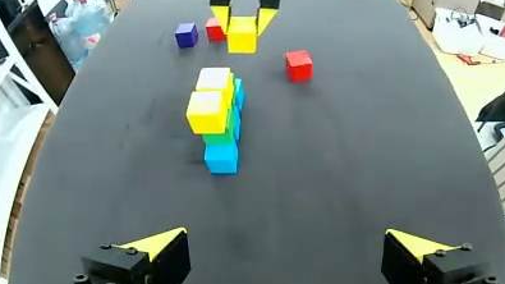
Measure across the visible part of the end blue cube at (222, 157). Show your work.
Real size ≈ 3.4 cm
Endpoints: (205, 157), (237, 157)
Apparent size = 237 - 205 = 32 px
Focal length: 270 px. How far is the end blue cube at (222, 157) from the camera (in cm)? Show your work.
Distance from the camera = focal length * real size / apparent size = 270 * 3.4 / 32 = 28.7 cm
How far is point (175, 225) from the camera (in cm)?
26.1
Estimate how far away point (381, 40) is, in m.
0.44
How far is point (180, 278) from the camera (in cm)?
9.5
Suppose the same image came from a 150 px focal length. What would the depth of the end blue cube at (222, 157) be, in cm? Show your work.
Distance from the camera = focal length * real size / apparent size = 150 * 3.4 / 32 = 15.9 cm
